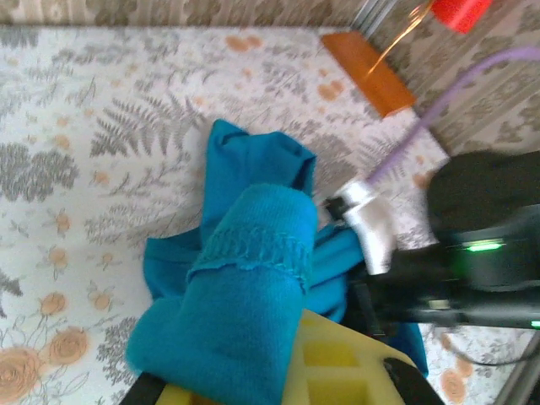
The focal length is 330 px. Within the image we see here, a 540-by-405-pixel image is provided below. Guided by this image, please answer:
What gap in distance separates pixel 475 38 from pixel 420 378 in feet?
2.501

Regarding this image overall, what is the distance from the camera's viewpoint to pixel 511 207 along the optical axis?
15.3cm

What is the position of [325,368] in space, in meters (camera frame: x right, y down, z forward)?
(0.010, 0.031, 0.061)

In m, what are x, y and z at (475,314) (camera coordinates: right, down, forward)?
(0.132, 0.073, 0.213)

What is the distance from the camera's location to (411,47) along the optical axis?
2.389 ft

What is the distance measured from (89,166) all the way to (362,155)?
16.19 inches

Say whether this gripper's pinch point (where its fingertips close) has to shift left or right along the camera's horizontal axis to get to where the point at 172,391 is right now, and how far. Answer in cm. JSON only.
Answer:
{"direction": "left", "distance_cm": 1.9}

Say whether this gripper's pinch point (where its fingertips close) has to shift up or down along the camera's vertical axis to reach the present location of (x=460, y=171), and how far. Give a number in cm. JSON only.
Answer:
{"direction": "up", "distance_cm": 5.2}

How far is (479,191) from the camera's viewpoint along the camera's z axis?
0.169 metres

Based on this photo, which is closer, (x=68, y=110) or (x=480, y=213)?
(x=480, y=213)

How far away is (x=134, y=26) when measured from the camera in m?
0.492

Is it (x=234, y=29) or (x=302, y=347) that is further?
(x=234, y=29)

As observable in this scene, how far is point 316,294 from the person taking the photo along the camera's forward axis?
0.818ft

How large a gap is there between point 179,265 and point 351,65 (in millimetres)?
543

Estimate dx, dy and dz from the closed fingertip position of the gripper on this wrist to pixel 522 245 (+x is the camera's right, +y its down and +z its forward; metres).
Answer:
(0.123, -0.013, 0.068)

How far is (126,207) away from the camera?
35.3cm

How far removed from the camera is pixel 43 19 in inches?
16.56

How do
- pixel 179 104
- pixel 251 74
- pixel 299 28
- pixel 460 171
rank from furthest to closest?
pixel 299 28 > pixel 251 74 > pixel 179 104 > pixel 460 171

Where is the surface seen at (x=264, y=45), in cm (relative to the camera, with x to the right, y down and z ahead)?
(-1.5, -28.7, 59.4)

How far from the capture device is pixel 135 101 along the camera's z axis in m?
0.421

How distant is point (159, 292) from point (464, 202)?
0.264 metres

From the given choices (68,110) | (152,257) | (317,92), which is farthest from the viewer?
(317,92)

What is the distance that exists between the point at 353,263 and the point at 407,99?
1.833 feet

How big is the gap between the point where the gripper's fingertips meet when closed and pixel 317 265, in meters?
0.154

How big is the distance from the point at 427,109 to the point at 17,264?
2.555ft

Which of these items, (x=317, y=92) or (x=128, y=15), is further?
(x=317, y=92)

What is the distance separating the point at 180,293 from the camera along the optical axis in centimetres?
30.7
